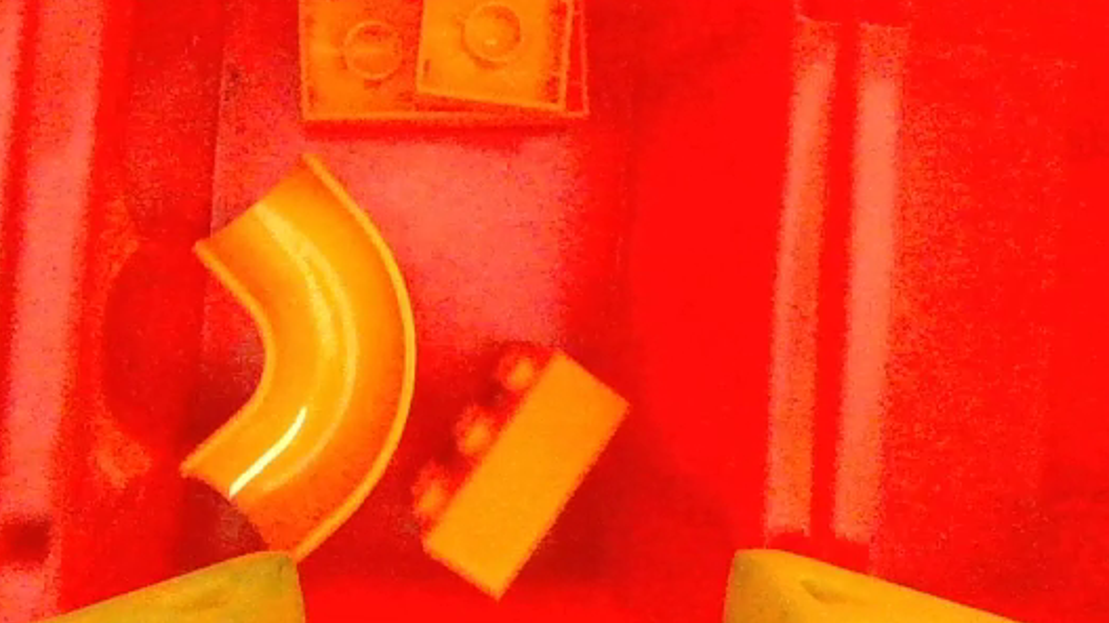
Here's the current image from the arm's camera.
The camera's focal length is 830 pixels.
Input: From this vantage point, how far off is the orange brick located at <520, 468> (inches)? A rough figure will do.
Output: 7 inches.
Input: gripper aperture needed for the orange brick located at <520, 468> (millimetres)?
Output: 20 millimetres.
